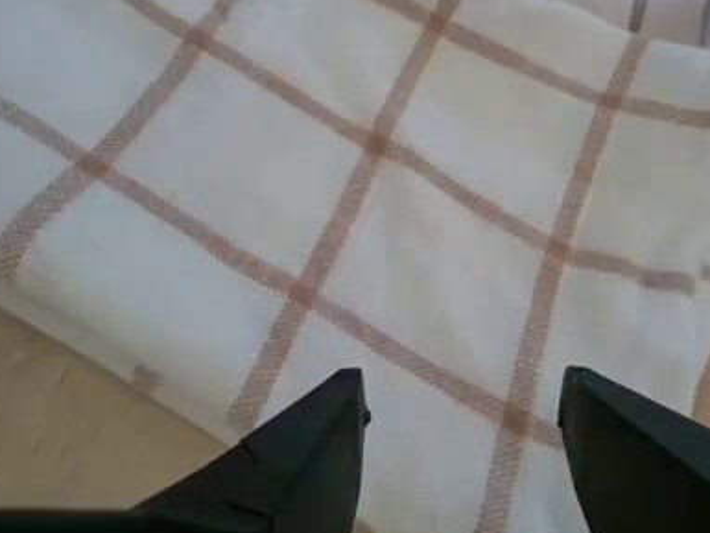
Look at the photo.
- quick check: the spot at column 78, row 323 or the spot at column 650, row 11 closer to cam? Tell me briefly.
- The spot at column 78, row 323 is closer to the camera.
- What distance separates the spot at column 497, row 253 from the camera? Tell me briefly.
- Roughly 19.2 centimetres.
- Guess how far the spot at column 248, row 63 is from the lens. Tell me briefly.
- 20.5 centimetres.
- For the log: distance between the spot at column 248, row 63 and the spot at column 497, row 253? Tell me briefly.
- Close to 10.4 centimetres.
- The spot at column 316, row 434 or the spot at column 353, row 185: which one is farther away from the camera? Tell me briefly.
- That's the spot at column 353, row 185.
